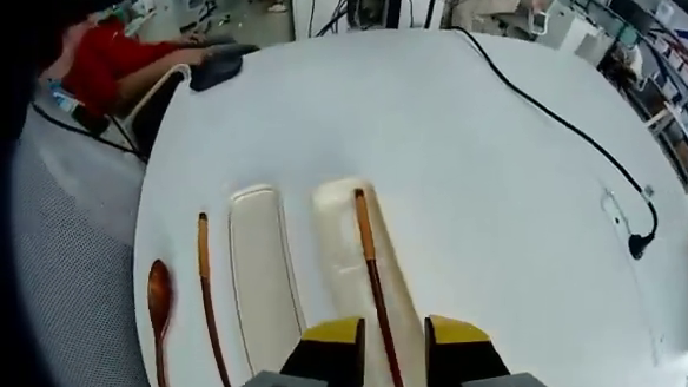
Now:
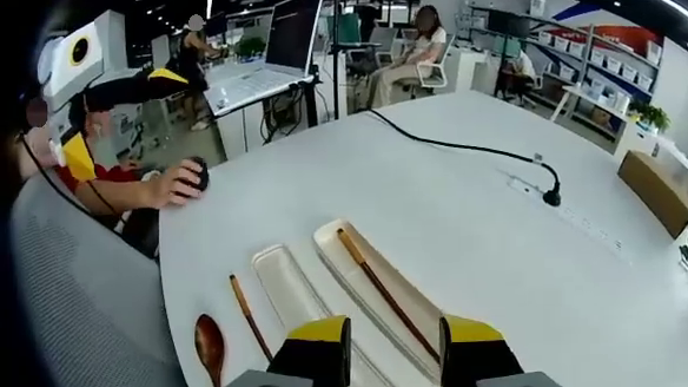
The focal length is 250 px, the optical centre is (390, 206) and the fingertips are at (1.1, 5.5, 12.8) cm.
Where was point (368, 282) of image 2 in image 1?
[364, 280]
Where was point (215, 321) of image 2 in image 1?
[168, 273]
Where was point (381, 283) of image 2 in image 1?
[379, 286]
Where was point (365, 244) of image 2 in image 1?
[381, 225]
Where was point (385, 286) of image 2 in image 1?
[383, 290]
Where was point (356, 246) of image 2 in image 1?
[371, 223]
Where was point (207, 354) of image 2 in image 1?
[155, 311]
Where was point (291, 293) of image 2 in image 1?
[259, 263]
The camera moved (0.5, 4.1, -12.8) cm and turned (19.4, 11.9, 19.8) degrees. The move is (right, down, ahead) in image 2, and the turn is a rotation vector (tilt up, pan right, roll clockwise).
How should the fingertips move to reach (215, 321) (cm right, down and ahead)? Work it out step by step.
In image 1: (168, 273)
Lens distortion: too large to triangulate
Estimated depth ≈ 20.1 cm
Right of the camera ≈ -19.1 cm
Down from the camera ≈ 12.5 cm
Offset = (right, down, depth) − fingertips = (-19.1, 12.5, 20.1) − (1.1, 5.5, 12.8) = (-20.2, 7.0, 7.3) cm
Between the fingers? no
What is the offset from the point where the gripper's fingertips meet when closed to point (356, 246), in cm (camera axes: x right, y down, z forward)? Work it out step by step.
In image 1: (371, 223)
Lens distortion: small
Corrected for the turn = (371, 223) rotated by (-19.4, -11.9, -19.8) degrees = (337, 331)
Shift in y = 331 − 246 = 85 px
Pixels from centre = 331 − 206 = 125 px
Depth = (focal length × move down − pixels from centre × move ahead) ÷ shift = (250 × 4.1 − 125 × (-12.8)) ÷ 85 = (1025 − (-1600)) ÷ 85 = 2625 ÷ 85 = 30.9 cm
Right of the camera = (x − centre x) × depth ÷ focal length = (356 − 390) × 30.9 ÷ 250 = -4.2 cm
Down from the camera = (y − centre y) × depth ÷ focal length = (246 − 206) × 30.9 ÷ 250 = 4.9 cm
Offset = (right, down, depth) − fingertips = (-4.2, 4.9, 30.9) − (1.1, 5.5, 12.8) = (-5.3, -0.6, 18.1) cm
Between the fingers? no
